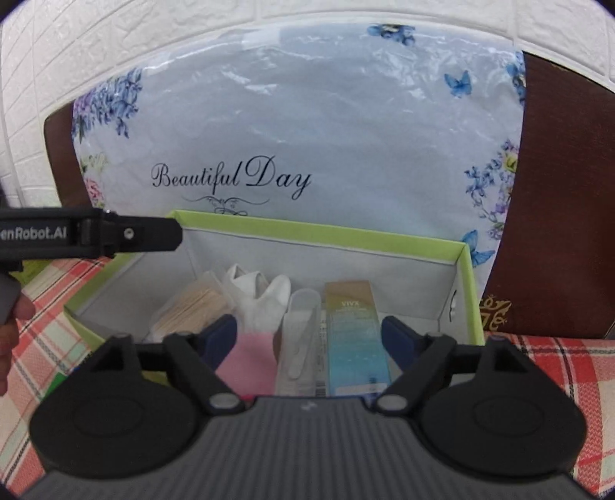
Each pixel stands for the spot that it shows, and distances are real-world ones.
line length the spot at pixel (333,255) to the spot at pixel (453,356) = 17 centimetres.
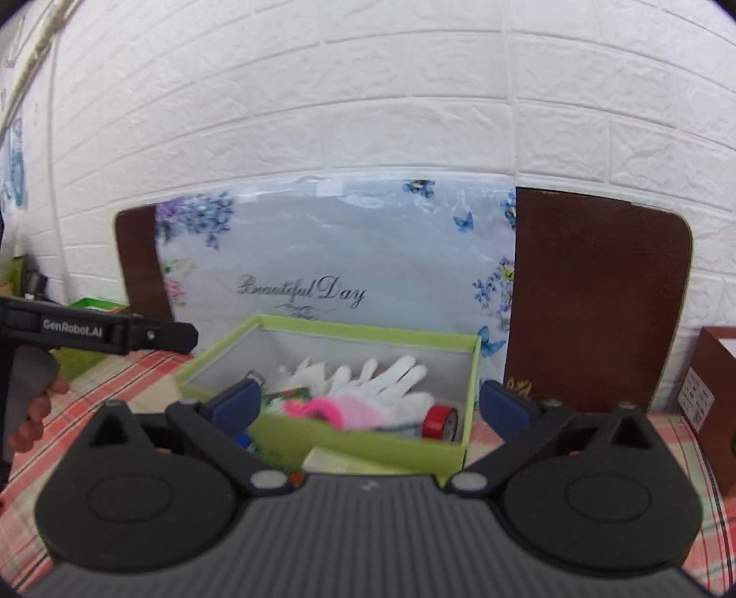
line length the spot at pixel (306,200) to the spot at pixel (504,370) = 29 centimetres.
